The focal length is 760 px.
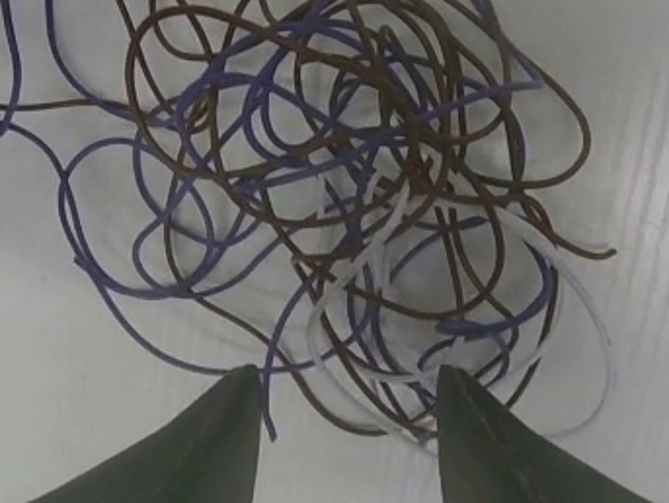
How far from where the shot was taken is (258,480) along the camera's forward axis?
0.236 m

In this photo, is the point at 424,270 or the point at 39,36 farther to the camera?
the point at 39,36

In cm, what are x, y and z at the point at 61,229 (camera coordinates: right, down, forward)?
(-8.5, -0.7, 24.1)

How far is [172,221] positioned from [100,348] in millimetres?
49

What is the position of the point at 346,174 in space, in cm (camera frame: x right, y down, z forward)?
(0.4, -2.2, 21.7)

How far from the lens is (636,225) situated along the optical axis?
0.200 metres

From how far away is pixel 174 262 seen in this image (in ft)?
0.764

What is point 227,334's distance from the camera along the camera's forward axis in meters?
0.232

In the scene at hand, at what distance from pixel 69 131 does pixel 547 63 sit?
0.142m

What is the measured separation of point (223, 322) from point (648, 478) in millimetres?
131

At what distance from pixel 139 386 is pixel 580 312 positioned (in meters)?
0.137

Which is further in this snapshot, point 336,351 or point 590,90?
point 336,351

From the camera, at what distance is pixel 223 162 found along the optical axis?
225 millimetres

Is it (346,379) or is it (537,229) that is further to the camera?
(346,379)

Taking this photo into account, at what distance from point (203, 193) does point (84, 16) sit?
0.207ft

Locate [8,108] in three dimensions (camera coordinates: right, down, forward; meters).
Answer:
(-0.101, -0.044, 0.240)

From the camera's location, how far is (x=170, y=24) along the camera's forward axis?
0.224 metres

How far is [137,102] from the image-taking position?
0.754ft

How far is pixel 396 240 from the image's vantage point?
21.5 cm

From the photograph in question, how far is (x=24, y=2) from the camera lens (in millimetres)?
235

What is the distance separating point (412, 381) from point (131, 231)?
0.097m
